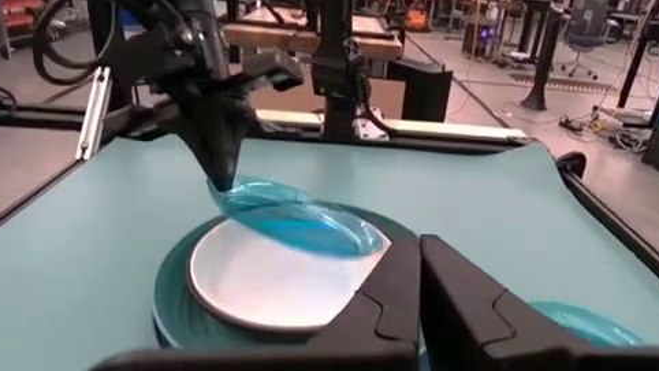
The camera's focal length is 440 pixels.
the spot at <656, 192> depth estimate	2737 mm
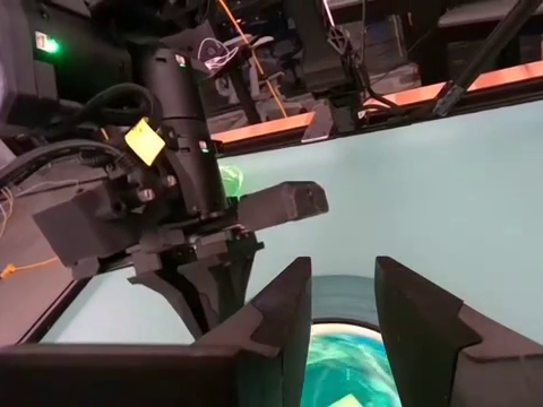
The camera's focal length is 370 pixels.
the spot at <172, 51> depth estimate	224 mm
